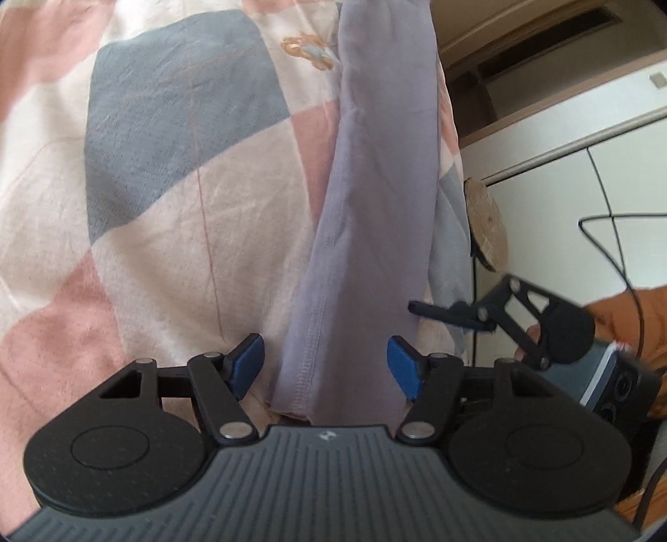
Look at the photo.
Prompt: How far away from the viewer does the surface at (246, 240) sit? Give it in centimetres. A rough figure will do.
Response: about 15 centimetres

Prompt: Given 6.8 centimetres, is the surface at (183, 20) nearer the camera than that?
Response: no

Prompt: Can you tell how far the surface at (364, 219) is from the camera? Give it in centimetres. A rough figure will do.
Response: about 19 centimetres

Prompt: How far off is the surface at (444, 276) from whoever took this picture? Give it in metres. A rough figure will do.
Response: about 0.26 metres

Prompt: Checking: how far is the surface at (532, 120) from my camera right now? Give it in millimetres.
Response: about 1127 millimetres

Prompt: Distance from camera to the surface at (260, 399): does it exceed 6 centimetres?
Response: yes

